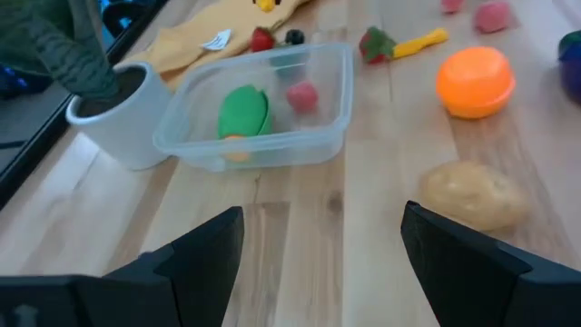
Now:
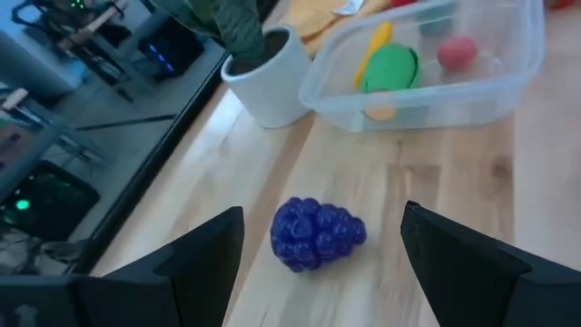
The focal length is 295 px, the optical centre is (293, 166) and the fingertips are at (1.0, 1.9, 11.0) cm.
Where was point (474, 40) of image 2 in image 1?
[315, 87]
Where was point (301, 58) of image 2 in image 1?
[162, 97]
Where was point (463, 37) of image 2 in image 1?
[306, 84]
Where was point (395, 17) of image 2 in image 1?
[251, 61]
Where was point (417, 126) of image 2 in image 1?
[270, 165]
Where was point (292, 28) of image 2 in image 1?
[150, 66]
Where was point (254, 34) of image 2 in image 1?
[101, 74]
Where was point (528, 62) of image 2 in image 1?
[342, 115]
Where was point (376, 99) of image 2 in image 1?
[228, 145]
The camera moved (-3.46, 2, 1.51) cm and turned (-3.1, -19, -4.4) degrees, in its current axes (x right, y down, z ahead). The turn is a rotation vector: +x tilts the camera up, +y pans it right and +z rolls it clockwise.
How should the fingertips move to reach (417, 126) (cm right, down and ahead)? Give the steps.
Same point in image 1: (270, 165)
Lens distortion: small
With the camera's turn undone = (270, 165) rotated by (3.1, 19, 4.4) degrees = (370, 151)
Disparity in x = 370 - 417 = -47 px
Pixels from centre = 370 - 293 = 77 px
Depth = (focal length · move right - pixels from centre · move ahead) / disparity = (295 · (-3.46) - 77 · 1.51) / (-47) = (-1020.7 - 116.27) / (-47) = -1136.97 / (-47) = 24.2 cm
Right of the camera = (x - centre x) · depth / focal length = (417 - 293) · 24.2 / 295 = 10.2 cm
Down from the camera = (y - centre y) · depth / focal length = (126 - 166) · 24.2 / 295 = -3.3 cm
From the fingertips = (right, down, depth) - fingertips = (10.2, -3.3, 24.2) - (1.0, 1.9, 11.0) = (9.2, -5.2, 13.2) cm
Would closing now pinch that exact spot? no
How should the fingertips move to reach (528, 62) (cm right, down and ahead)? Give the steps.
Same point in image 1: (342, 115)
Lens distortion: small
With the camera's turn undone = (342, 115) rotated by (3.1, 19, 4.4) degrees = (459, 99)
Disparity in x = 459 - 528 = -69 px
Pixels from centre = 459 - 293 = 166 px
Depth = (focal length · move right - pixels from centre · move ahead) / disparity = (295 · (-3.46) - 166 · 1.51) / (-69) = (-1020.7 - 250.66) / (-69) = -1271.36 / (-69) = 18.4 cm
Right of the camera ≈ 14.9 cm
Down from the camera ≈ -6.6 cm
From the fingertips = (right, down, depth) - fingertips = (14.9, -6.6, 18.4) - (1.0, 1.9, 11.0) = (13.9, -8.5, 7.4) cm
Would closing now pinch that exact spot? no
